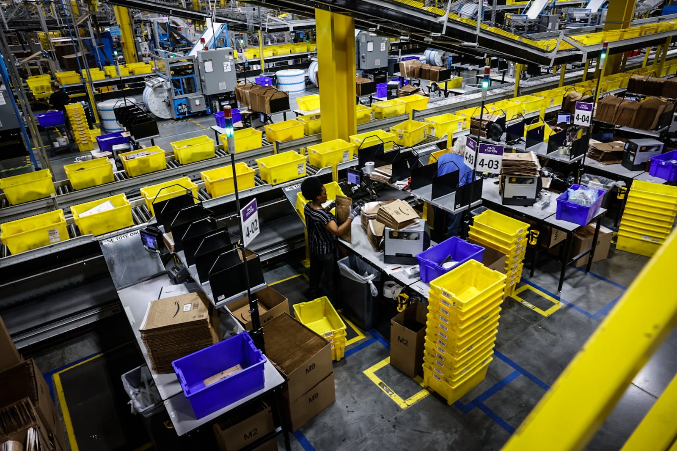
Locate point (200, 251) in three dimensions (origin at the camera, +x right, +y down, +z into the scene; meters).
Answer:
(-1.41, 0.26, 4.49)

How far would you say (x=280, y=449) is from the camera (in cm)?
420

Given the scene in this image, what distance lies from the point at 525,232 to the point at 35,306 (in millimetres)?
6342

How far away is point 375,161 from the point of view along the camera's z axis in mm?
7297

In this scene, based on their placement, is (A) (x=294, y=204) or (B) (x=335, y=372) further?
(A) (x=294, y=204)

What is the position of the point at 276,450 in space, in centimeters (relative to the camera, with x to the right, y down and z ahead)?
(-56, 204, 397)

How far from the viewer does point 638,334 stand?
0.82 meters

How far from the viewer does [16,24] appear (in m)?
21.3

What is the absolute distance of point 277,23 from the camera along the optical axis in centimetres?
1930

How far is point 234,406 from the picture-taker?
338 cm

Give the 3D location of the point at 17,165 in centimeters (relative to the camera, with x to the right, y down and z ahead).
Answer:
(-607, -113, 829)

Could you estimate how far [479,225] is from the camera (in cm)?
591

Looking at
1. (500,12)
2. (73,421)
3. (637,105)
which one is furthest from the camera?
(500,12)

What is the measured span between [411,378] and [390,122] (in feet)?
20.2

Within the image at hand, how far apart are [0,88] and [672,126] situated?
481 inches

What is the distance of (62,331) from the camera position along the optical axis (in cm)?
539

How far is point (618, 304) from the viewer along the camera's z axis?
2.88 ft

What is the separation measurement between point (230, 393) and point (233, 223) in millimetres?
4078

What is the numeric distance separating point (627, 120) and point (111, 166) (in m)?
9.57

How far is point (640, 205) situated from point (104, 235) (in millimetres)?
7626

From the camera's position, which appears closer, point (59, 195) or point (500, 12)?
point (59, 195)

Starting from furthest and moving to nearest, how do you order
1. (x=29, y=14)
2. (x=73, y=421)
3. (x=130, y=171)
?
1. (x=29, y=14)
2. (x=130, y=171)
3. (x=73, y=421)

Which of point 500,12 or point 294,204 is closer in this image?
point 294,204
